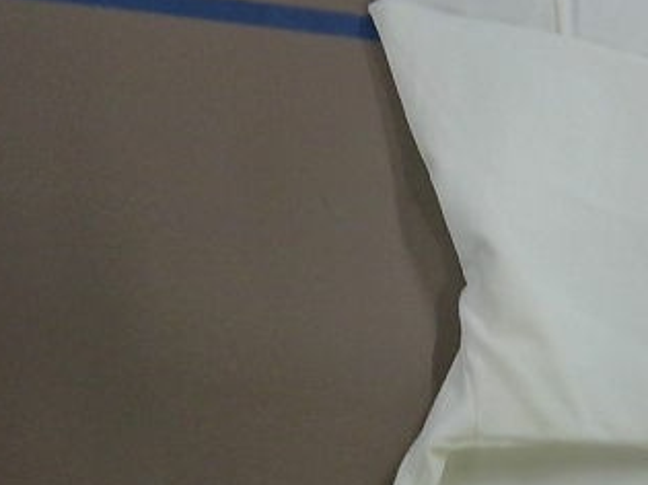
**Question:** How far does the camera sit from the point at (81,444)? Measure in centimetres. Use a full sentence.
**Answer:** The range from the camera to the point at (81,444) is 34.7 centimetres.

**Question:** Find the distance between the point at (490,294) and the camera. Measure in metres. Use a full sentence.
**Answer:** The distance between the lens and the point at (490,294) is 0.360 metres.

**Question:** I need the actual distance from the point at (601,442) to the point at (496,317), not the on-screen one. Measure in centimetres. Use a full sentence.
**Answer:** Going straight from the point at (601,442) to the point at (496,317) covers 6.1 centimetres.

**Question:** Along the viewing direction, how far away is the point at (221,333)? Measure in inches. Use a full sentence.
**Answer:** The point at (221,333) has a depth from the camera of 14.1 inches.

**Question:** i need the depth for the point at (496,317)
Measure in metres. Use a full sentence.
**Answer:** The point at (496,317) lies at roughly 0.358 metres from the camera.

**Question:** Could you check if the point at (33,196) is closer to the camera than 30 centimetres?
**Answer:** nope

